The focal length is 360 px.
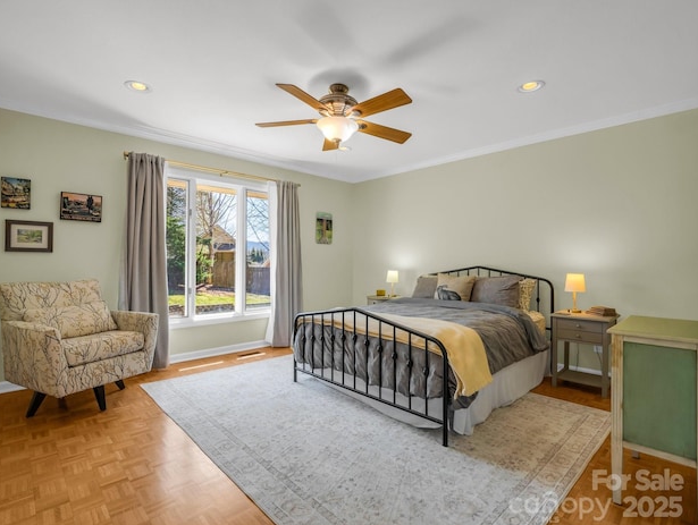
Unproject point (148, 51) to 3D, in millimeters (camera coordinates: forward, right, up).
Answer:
(2466, -1382, 1452)

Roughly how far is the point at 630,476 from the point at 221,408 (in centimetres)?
277

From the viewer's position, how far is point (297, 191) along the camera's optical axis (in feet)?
17.8

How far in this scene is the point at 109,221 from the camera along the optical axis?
3.83 metres

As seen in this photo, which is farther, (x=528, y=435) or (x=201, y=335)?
(x=201, y=335)

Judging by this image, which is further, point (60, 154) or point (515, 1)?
point (60, 154)

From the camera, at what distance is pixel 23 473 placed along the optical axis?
6.68ft

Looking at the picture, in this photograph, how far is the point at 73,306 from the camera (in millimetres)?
3225

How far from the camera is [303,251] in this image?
554cm

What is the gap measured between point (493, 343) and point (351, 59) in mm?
2318

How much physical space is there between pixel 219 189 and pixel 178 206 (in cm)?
61

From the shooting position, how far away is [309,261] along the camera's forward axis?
18.5 ft

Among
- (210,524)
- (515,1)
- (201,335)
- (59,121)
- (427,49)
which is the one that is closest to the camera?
(210,524)

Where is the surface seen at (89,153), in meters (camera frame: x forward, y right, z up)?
(3.70, -2.69, 1.13)

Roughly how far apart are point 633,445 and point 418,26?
101 inches

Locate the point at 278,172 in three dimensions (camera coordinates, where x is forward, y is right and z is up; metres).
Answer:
(5.25, -1.03, 1.31)

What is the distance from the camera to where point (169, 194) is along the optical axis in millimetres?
4360

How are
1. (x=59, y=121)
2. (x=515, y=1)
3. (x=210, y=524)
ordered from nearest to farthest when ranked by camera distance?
(x=210, y=524) → (x=515, y=1) → (x=59, y=121)

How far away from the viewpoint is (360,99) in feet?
10.2

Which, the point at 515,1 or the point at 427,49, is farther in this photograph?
the point at 427,49

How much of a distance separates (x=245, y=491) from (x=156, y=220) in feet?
10.3

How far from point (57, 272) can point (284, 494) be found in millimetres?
3232

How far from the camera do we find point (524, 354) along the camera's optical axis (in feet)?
10.2
